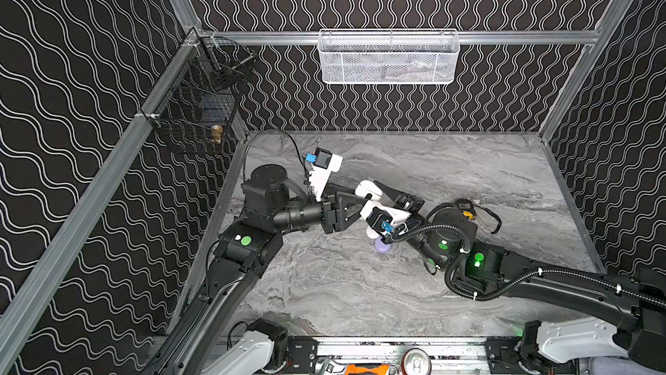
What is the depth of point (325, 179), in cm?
57.7
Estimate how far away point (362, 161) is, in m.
1.142
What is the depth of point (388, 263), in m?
0.911
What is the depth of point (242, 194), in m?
1.062
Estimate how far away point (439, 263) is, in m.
0.547
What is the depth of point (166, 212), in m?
0.824
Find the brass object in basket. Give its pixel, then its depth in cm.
(215, 130), 82.5 cm
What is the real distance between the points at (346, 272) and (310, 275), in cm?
10.0
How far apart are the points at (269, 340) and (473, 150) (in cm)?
88.6
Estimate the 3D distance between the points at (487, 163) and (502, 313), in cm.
51.4
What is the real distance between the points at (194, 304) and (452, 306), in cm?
62.7
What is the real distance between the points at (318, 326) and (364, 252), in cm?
22.7
